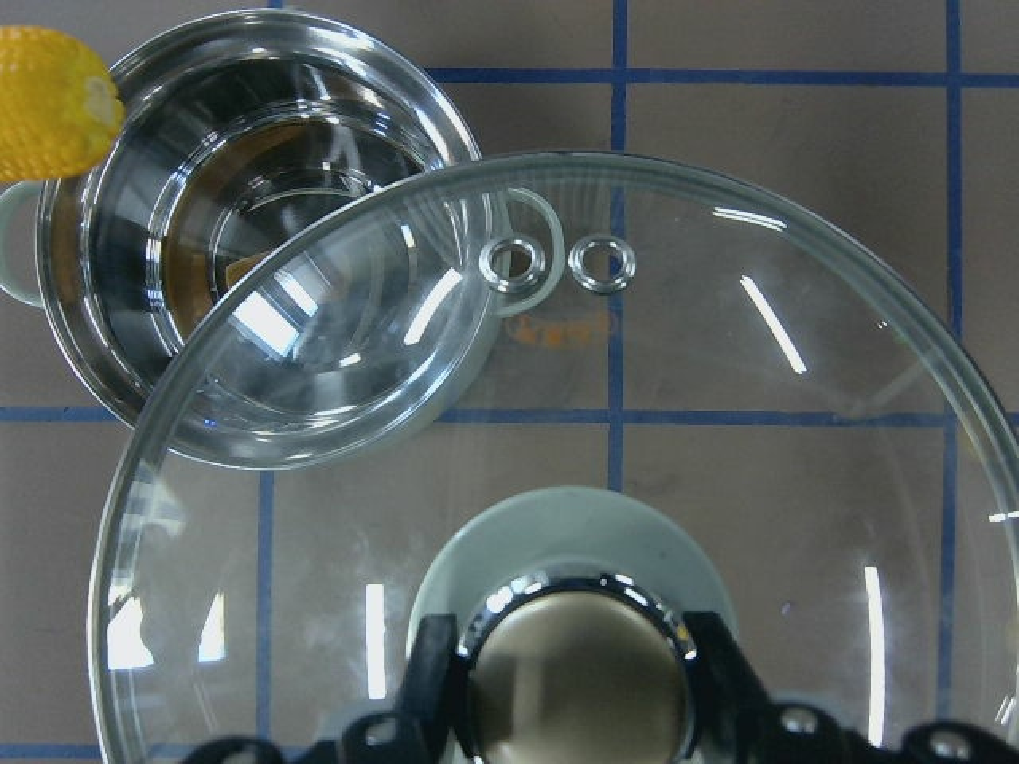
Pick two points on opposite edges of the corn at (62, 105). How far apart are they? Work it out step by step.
Physical size ≈ 5.0 cm
Edge pixels: (62, 32), (62, 175)
Size in the image = 175 − 32 = 143 px
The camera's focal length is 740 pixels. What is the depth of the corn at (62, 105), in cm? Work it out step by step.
Depth = focal length × physical size ÷ size in the image = 740 × 5.0 ÷ 143 = 25.9 cm
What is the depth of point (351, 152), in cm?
45.9
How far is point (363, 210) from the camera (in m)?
0.21
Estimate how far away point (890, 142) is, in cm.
51.3
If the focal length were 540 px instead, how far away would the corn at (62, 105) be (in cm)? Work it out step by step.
Depth = focal length × physical size ÷ size in the image = 540 × 5.0 ÷ 143 = 18.9 cm
